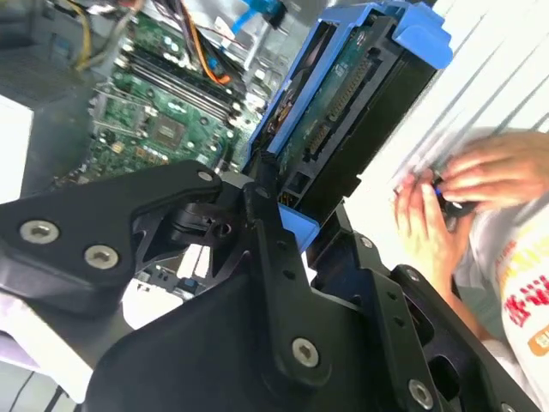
Prompt: Camera-to-disk located at [343, 112] range, in mm?
Response: about 111 millimetres

Prompt: Please tell me whether point [407, 223] or point [321, 108] is farther from the camera.
Response: point [407, 223]

Prompt: From the camera, how far is point [371, 227], in mm?
Response: about 548 millimetres

Prompt: Depth-wise, point [32, 310] or point [197, 190]: which comes first?
Response: point [32, 310]

Prompt: I want to know how far point [171, 123] is from the camera. Report lengths in mm.
Response: about 455 millimetres

Prompt: Could you work out the distance between the disk located at [343, 112] and point [171, 123], in mm?
Response: about 387 millimetres

Prompt: Camera-to-point [460, 254] range, in mm?
Response: about 522 millimetres

